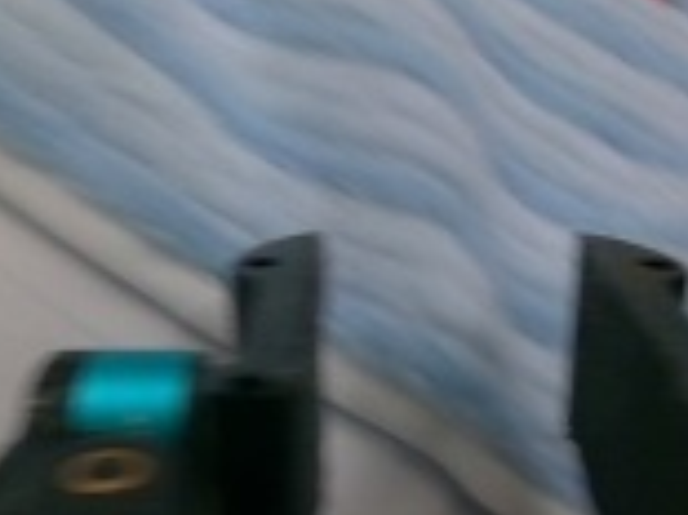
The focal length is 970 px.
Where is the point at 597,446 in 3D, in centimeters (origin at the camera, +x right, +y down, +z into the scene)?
(2.8, 2.1, 10.5)

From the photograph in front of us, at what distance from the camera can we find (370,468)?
0.519ft

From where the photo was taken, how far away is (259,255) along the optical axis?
0.353ft

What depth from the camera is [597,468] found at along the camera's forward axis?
0.344 feet

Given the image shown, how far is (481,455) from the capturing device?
16.1 cm

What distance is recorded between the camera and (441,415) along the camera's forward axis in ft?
0.54

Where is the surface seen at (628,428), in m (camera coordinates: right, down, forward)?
(0.027, 0.017, 0.093)

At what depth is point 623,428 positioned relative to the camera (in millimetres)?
93

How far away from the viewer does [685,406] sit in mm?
80

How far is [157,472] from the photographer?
0.232ft

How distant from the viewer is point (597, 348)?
10.5 cm
